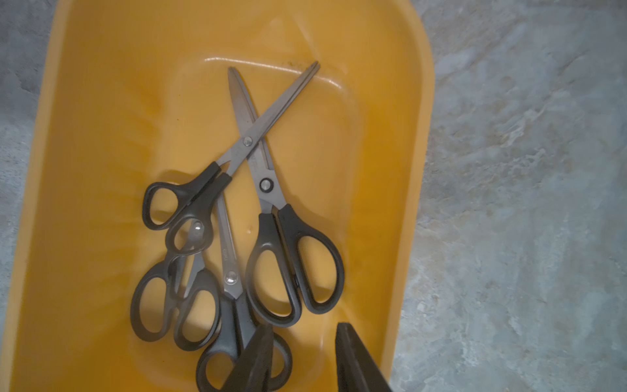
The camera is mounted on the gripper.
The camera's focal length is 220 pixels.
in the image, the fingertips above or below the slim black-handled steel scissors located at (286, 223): Below.
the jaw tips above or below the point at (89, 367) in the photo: Above.
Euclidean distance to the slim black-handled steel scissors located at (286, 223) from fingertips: 7 centimetres.
